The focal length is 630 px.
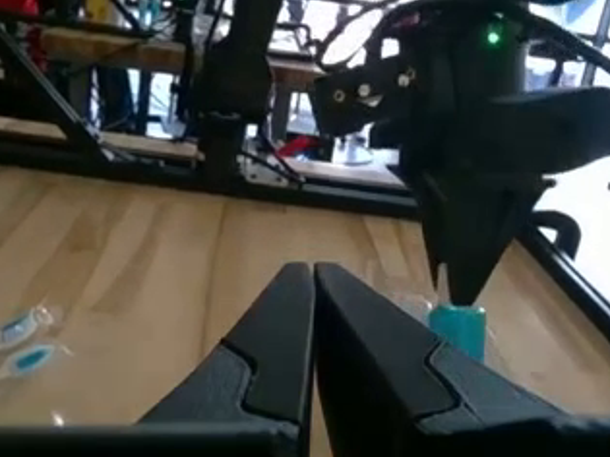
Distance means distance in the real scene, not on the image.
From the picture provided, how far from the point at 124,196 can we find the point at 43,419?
1.152 feet

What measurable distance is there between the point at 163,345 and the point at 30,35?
4.915ft

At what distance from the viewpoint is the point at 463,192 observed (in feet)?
1.03

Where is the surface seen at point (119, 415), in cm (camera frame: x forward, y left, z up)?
(38.2, 11.3, -11.3)

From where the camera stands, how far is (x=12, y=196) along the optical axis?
63.0 centimetres

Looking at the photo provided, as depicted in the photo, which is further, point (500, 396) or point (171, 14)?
point (171, 14)

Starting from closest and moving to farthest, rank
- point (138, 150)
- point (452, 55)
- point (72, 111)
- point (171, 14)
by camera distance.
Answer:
point (452, 55), point (72, 111), point (138, 150), point (171, 14)

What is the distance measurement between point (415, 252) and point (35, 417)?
424 millimetres

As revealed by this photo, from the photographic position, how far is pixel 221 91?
0.68 meters

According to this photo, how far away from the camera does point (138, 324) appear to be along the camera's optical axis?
46.9 centimetres

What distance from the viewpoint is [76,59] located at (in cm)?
162.2

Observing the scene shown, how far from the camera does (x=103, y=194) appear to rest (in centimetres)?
67.7

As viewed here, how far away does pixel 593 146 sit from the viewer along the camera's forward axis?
25.8cm

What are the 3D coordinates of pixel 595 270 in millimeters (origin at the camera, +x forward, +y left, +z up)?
(2872, -1273, -178)

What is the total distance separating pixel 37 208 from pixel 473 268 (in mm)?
459

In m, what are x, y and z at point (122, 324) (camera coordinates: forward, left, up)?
(0.465, 0.136, -0.071)

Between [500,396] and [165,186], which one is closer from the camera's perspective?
[500,396]

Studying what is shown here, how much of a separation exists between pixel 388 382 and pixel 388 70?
0.26 m

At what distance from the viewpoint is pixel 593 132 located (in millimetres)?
255

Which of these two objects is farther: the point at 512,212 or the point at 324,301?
the point at 512,212

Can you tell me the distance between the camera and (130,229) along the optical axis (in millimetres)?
614

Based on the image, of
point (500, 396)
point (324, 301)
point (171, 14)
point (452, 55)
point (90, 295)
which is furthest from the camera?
point (171, 14)

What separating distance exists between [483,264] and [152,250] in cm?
34.2
